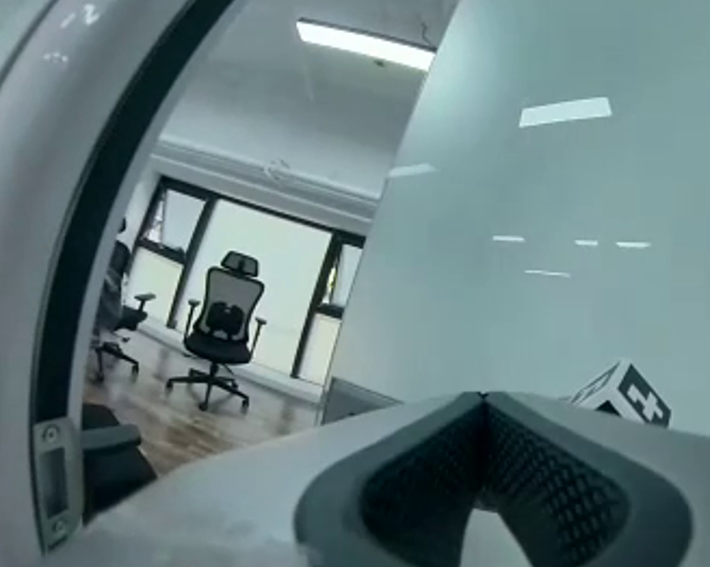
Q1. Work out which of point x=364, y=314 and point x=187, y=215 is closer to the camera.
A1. point x=364, y=314

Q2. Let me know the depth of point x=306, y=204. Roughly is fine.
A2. approx. 332 cm

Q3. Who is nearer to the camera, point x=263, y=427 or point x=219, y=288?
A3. point x=263, y=427

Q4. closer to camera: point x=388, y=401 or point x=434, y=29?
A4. point x=388, y=401

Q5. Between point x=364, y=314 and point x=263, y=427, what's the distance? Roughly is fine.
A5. approx. 223 cm

